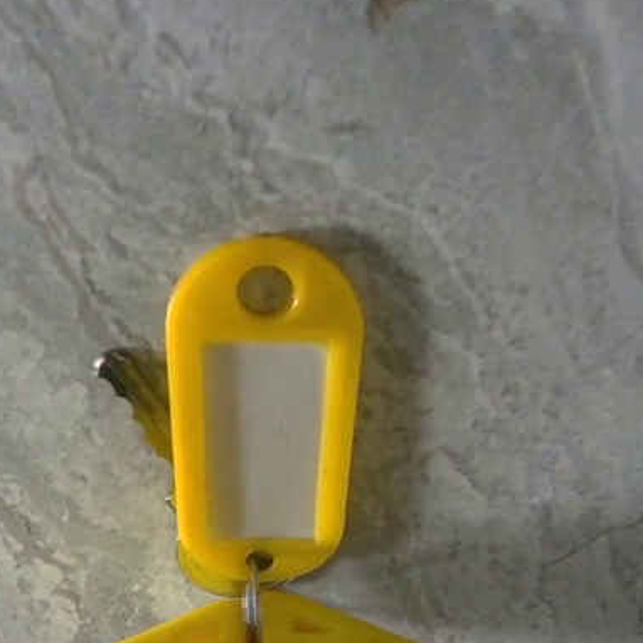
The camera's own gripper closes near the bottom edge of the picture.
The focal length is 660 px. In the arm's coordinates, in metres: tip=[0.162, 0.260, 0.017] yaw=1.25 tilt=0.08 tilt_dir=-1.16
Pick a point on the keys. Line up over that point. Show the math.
Keys: at (263, 421)
Spot straight below the gripper: (257, 598)
Gap right in the image ~ 0.001 m
Gap up in the image ~ 0.033 m
Image right, in the arm's axes = (cos(yaw), sin(yaw)) = (cos(1.25), sin(1.25)) = (0.315, 0.949)
Image up, in the arm's axes = (-sin(yaw), cos(yaw)) = (-0.949, 0.315)
Move = gap right * image right + gap up * image up = 0.001 * (0.315, 0.949) + 0.033 * (-0.949, 0.315) = (-0.031, 0.011) m
Target = tip + move = (0.162, 0.260) + (-0.031, 0.011) = (0.131, 0.271) m
Length of the move = sqrt((-0.031)**2 + 0.011**2) = 0.033 m
Lined up already (within 0.02 m)? 0.033 >= 0.02, so no
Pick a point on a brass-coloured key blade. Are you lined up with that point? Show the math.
Brass-coloured key blade: at (137, 396)
Spot straight below the gripper: (257, 598)
Gap right in the image ~ -0.014 m
Gap up in the image ~ 0.036 m
Image right, in the arm's axes = (cos(yaw), sin(yaw)) = (cos(1.25), sin(1.25)) = (0.315, 0.949)
Image up, in the arm's axes = (-sin(yaw), cos(yaw)) = (-0.949, 0.315)
Move = gap right * image right + gap up * image up = -0.014 * (0.315, 0.949) + 0.036 * (-0.949, 0.315) = (-0.039, -0.002) m
Target = tip + move = (0.162, 0.260) + (-0.039, -0.002) = (0.123, 0.258) m
Length of the move = sqrt((-0.039)**2 + (-0.002)**2) = 0.039 m
Lined up (within 0.02 m)? 0.039 >= 0.02, so no
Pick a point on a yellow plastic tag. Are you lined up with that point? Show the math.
Yellow plastic tag: at (265, 337)
Spot straight below the gripper: (257, 598)
Gap right in the image ~ 0.002 m
Gap up in the image ~ 0.046 m
Image right, in the arm's axes = (cos(yaw), sin(yaw)) = (cos(1.25), sin(1.25)) = (0.315, 0.949)
Image up, in the arm's axes = (-sin(yaw), cos(yaw)) = (-0.949, 0.315)
Move = gap right * image right + gap up * image up = 0.002 * (0.315, 0.949) + 0.046 * (-0.949, 0.315) = (-0.043, 0.016) m
Target = tip + move = (0.162, 0.260) + (-0.043, 0.016) = (0.119, 0.276) m
Length of the move = sqrt((-0.043)**2 + 0.016**2) = 0.046 m
Lined up (within 0.02 m)? 0.046 >= 0.02, so no
